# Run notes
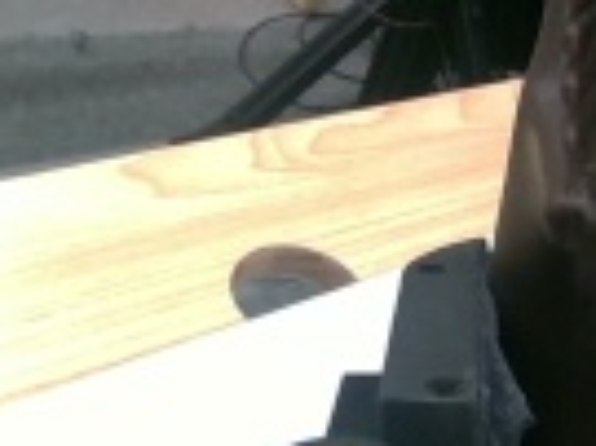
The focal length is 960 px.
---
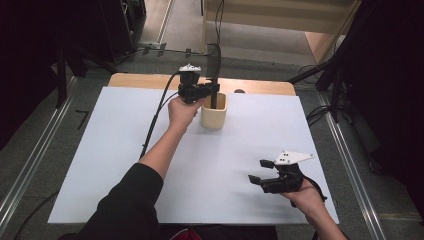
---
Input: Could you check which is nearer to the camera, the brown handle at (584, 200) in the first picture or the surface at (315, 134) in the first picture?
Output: brown handle at (584, 200) in the first picture
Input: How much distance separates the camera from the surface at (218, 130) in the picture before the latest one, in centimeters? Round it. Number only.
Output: 160
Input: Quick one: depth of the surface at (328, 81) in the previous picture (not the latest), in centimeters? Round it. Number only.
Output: 173
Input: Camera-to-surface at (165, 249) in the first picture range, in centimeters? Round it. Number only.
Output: 35
